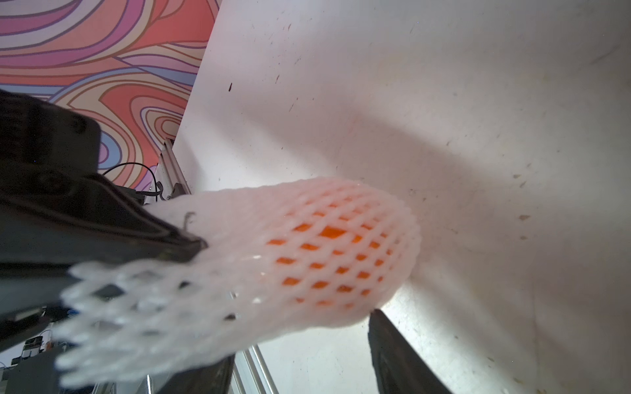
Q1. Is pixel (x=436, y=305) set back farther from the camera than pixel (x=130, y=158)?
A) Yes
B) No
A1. B

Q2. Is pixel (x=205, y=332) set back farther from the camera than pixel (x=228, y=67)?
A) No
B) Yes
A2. A

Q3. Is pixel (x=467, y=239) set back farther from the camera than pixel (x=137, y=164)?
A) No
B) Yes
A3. A

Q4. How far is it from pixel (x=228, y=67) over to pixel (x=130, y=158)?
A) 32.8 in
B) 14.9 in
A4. B

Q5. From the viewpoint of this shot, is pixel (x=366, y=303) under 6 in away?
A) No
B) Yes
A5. B

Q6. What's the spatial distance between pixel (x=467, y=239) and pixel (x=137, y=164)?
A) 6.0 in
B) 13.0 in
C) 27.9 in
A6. C

